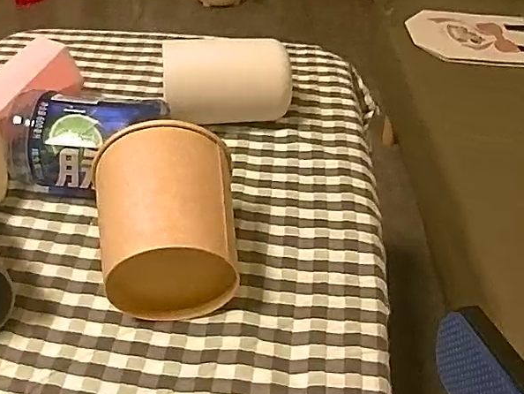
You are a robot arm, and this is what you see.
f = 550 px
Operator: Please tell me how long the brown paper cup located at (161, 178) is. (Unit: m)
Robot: 0.117 m
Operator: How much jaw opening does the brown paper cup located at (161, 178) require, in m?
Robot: 0.073 m
